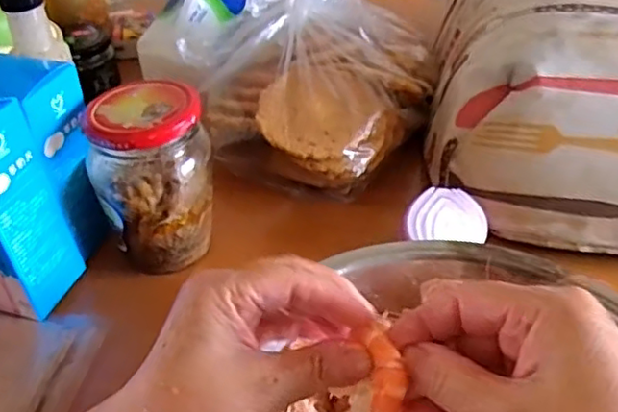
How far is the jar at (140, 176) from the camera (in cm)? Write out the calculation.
Endpoints: (141, 80), (159, 273)
Physical size ≈ 14.8 cm
Size in pixels = √((159 - 141)² + (273 - 80)²) = 194 px
Focal length ≈ 620 px
Depth = focal length · physical size / size in pixels = 620 · 14.8 / 194 = 47.3 cm
